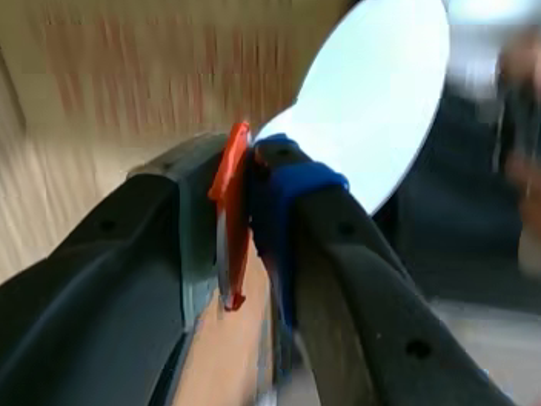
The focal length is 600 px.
Q: I'm trying to figure out how much farther back the white disc at column 377, row 94 is than the spot at pixel column 415, row 319. Any idea?
A: roughly 0.084m
Q: I need to know: is the spot at pixel column 157, row 242 over 0.04m from the camera? Yes or no?
A: yes
Q: depth from camera for the spot at pixel column 268, row 109
A: roughly 0.158m
Q: Estimate the distance between the camera and the spot at pixel column 251, row 36.
A: roughly 0.144m
Q: how far away is the spot at pixel column 65, row 328 from the camera in this shot
A: roughly 0.069m
Q: Give me the depth of the spot at pixel column 117, row 332.
A: roughly 0.080m
